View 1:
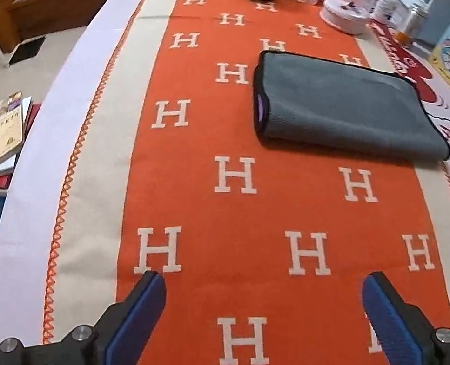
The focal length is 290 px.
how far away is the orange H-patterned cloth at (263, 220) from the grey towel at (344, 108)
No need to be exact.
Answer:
20 cm.
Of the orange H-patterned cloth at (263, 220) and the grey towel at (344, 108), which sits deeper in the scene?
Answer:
The grey towel.
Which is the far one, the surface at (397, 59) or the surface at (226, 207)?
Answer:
The surface at (397, 59).
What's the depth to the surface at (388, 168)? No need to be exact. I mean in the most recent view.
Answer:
34 cm.
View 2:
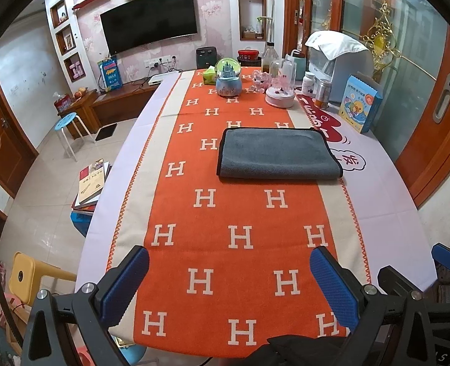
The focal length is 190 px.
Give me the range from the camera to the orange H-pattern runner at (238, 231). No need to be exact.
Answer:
36 cm.
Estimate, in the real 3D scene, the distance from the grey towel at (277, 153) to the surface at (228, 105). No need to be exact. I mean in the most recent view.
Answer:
30 cm.
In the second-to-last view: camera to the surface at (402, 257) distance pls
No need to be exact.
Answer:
28 cm.
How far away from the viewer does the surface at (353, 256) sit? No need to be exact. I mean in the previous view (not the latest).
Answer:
28 cm.
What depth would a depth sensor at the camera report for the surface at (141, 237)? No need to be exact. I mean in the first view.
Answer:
27 cm.
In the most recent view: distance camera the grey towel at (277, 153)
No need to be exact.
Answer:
46 cm.
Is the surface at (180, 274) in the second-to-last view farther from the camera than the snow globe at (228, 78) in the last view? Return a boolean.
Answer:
False
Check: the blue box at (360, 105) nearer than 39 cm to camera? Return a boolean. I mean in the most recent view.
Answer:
False
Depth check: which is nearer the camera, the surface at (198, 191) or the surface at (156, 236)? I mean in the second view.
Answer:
The surface at (156, 236).
